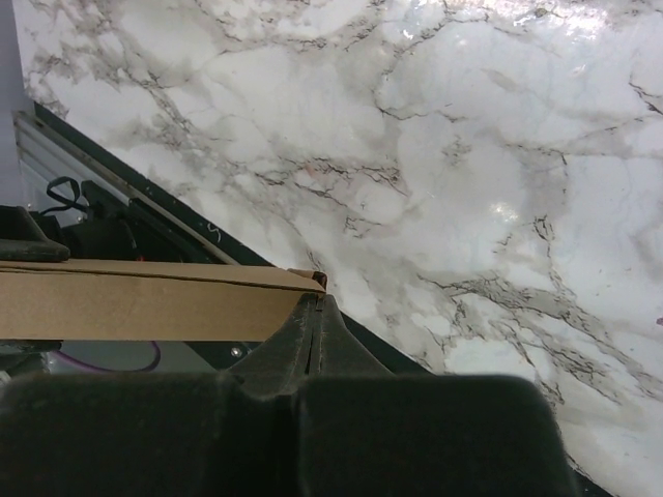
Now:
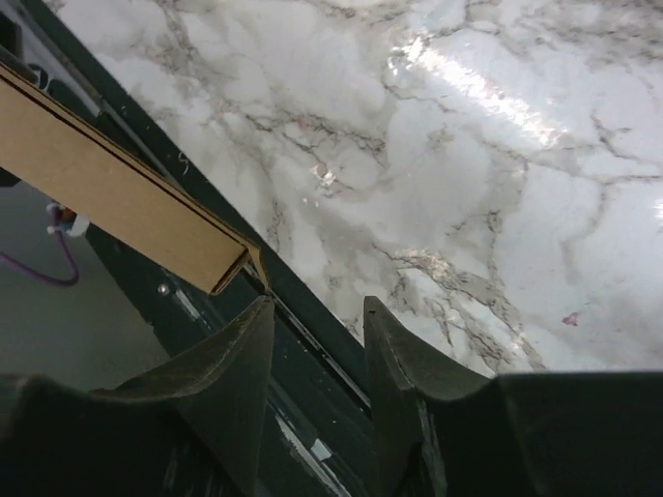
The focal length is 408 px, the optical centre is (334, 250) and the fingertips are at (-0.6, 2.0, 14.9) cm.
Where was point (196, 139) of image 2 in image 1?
[218, 207]
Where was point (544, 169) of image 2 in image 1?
[587, 159]
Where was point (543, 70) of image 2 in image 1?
[554, 46]
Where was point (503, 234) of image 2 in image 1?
[558, 240]
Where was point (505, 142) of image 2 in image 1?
[531, 139]
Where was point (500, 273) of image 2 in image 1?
[567, 283]
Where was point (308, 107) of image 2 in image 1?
[310, 151]
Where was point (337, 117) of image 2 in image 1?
[342, 155]
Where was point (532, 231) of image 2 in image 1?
[592, 230]
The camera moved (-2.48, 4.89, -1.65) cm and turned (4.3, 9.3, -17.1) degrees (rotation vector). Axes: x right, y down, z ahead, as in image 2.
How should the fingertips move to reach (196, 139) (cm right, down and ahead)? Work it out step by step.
In image 1: (218, 207)
Lens distortion: small
Without the rotation = (218, 207) rotated by (-4.3, -9.3, 17.1) degrees = (159, 192)
Parallax in y = 192 − 139 = 53 px
Pixels from centre = 192 − 250 = -58 px
Depth = (focal length × move down − pixels from centre × move ahead) / parallax = (408 × 4.89 − (-58) × (-1.65)) / 53 = (1995.12 − 95.7) / 53 = 1899.42 / 53 = 35.8 cm
Right of the camera = (x − centre x) × depth / focal length = (196 − 334) × 35.8 / 408 = -12.1 cm
Down from the camera = (y − centre y) × depth / focal length = (139 − 250) × 35.8 / 408 = -9.7 cm
From the fingertips = (right, down, depth) − fingertips = (-12.1, -9.7, 35.8) − (-0.6, 2.0, 14.9) = (-11.5, -11.7, 20.9) cm
Between the fingers? no
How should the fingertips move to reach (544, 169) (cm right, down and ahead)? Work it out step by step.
In image 1: (587, 159)
Lens distortion: small
Without the rotation = (587, 159) rotated by (-4.3, -9.3, 17.1) degrees = (512, 258)
Parallax in y = 258 − 169 = 89 px
Pixels from centre = 258 − 250 = 8 px
Depth = (focal length × move down − pixels from centre × move ahead) / parallax = (408 × 4.89 − 8 × (-1.65)) / 89 = (1995.12 − (-13.2)) / 89 = 2008.32 / 89 = 22.6 cm
Right of the camera ≈ 11.8 cm
Down from the camera ≈ -4.6 cm
From the fingertips = (right, down, depth) − fingertips = (11.8, -4.6, 22.6) − (-0.6, 2.0, 14.9) = (12.4, -6.6, 7.7) cm
Between the fingers? no
